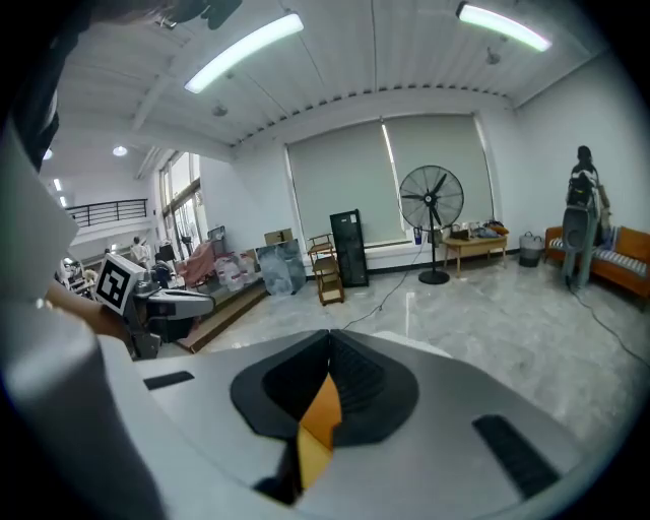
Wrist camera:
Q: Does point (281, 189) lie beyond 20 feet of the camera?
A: No.
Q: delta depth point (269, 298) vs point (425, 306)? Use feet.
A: 3.0 feet.
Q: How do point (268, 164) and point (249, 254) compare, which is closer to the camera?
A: Point (268, 164).
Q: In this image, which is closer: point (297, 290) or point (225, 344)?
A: Point (225, 344).
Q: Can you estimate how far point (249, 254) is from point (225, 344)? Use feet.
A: 6.6 feet.
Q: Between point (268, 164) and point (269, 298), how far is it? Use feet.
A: 7.8 feet.
